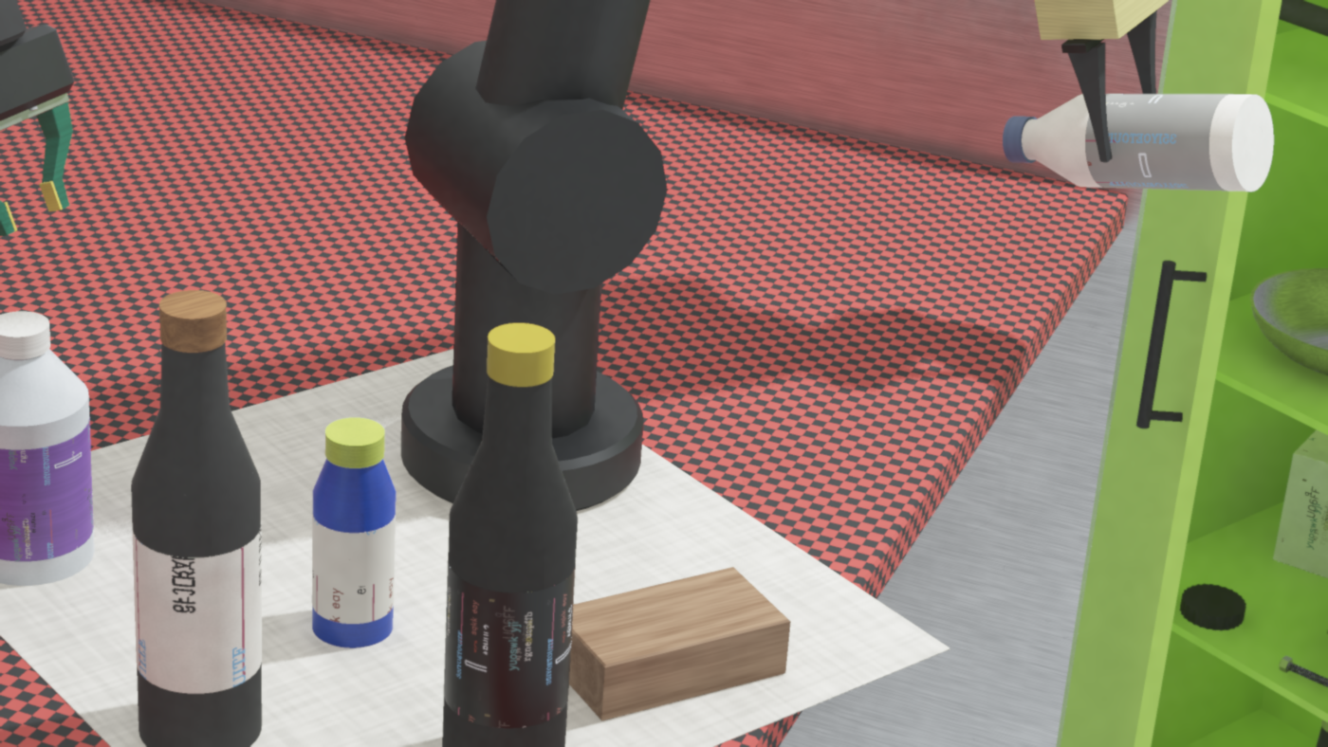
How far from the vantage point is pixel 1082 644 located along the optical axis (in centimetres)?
253.4

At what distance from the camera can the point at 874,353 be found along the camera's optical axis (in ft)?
5.72

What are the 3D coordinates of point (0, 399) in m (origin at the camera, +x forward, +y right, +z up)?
(1.387, -0.342, -0.013)

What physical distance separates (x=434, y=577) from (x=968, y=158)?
0.74 metres

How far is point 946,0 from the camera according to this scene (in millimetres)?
2002

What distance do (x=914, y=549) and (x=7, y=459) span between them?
0.98 metres

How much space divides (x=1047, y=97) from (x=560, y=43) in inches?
26.21

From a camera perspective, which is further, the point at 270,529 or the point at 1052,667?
the point at 1052,667

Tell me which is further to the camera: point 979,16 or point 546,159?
point 979,16

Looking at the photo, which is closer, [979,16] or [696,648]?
[696,648]

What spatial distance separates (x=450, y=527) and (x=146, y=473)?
14.2cm

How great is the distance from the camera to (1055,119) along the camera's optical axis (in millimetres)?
1701

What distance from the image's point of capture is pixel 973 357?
174.6cm

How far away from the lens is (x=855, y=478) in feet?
5.22

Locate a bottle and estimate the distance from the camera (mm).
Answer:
(511, 562), 1227 mm

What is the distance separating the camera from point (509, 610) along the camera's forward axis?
1239 mm

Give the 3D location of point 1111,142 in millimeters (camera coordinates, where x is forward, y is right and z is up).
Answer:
(1669, 278, 143)

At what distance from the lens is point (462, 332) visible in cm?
152.4
